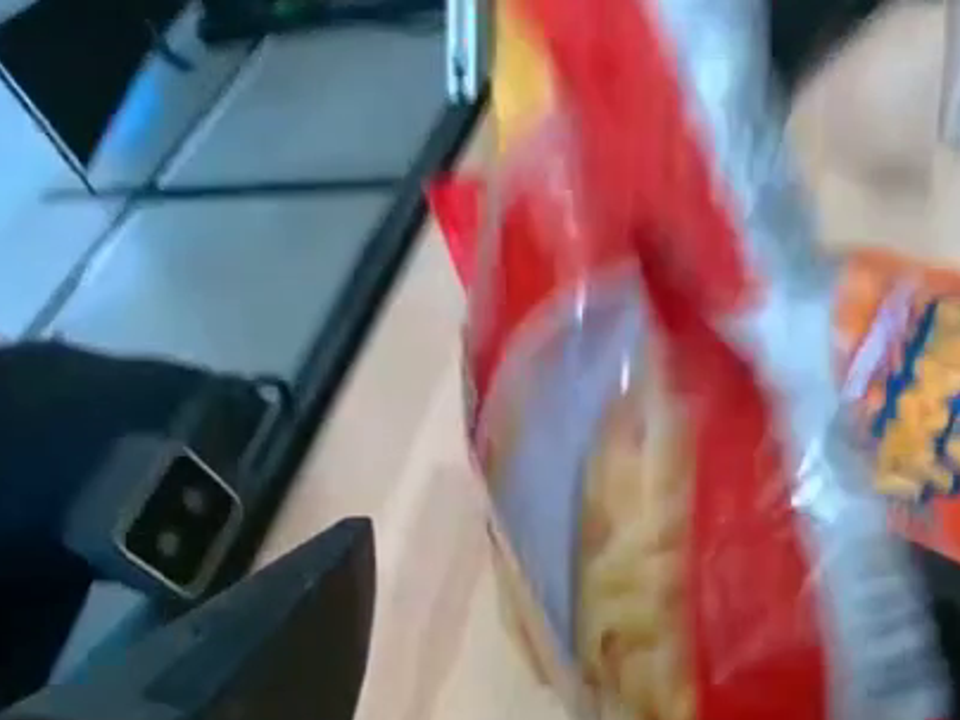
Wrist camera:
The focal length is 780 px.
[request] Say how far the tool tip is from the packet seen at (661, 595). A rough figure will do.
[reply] 4 centimeters.
